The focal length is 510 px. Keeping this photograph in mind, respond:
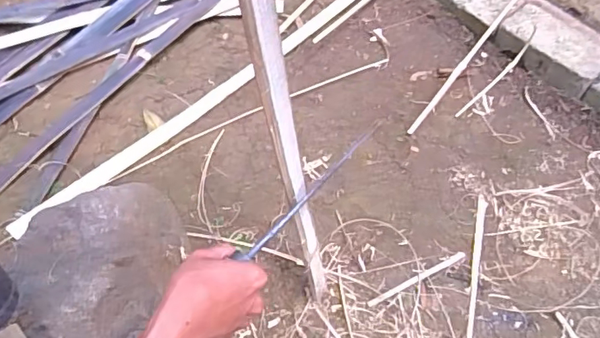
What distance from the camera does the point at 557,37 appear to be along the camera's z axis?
1.02 metres

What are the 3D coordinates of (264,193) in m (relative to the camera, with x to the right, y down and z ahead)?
(-0.064, 0.043, 0.923)

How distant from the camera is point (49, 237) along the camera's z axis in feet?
2.18

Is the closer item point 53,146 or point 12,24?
point 53,146

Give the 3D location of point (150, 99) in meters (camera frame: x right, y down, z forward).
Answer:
(-0.303, -0.141, 1.037)

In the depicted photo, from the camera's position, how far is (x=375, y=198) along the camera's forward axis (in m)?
0.93

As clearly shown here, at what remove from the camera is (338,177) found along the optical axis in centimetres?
95.1

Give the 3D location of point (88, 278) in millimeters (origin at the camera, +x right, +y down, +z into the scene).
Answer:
(-253, 132, 614)

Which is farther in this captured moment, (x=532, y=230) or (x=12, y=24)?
(x=12, y=24)

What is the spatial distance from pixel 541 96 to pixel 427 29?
27.2 cm

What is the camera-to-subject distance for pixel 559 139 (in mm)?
995

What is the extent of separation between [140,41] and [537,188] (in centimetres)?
84.1

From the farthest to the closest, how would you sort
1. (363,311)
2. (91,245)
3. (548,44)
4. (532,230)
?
(548,44) > (532,230) > (363,311) > (91,245)

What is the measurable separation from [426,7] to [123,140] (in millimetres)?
697

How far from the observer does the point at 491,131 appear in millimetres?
1003

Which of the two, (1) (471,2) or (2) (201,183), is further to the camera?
(1) (471,2)

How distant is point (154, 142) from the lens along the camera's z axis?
964 mm

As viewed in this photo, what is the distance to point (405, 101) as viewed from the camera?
1.03 meters

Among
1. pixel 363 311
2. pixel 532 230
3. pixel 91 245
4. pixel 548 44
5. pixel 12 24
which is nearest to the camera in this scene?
pixel 91 245

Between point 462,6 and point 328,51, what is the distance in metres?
0.30

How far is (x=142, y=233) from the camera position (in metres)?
0.68

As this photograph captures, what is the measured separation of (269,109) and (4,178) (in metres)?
0.75

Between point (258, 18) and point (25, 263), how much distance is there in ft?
1.74
